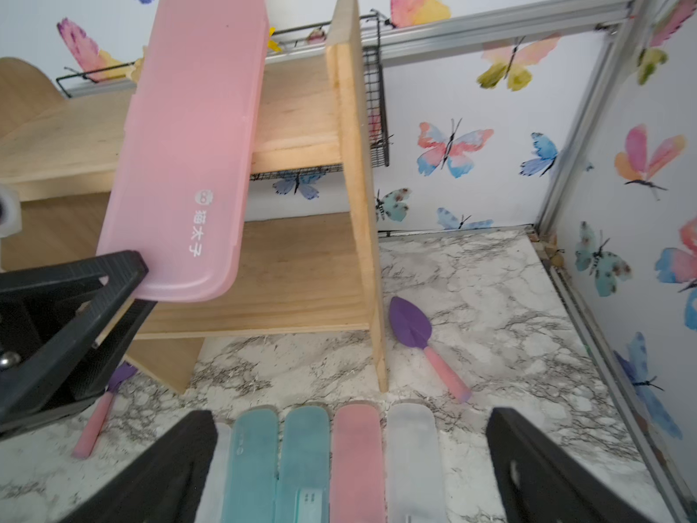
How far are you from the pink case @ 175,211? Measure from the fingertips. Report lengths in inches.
5.8in
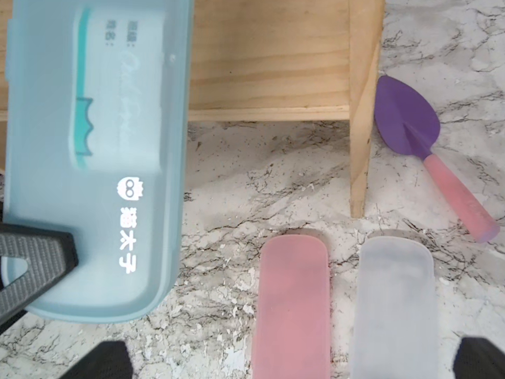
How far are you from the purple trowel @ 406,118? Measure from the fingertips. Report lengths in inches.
15.3in
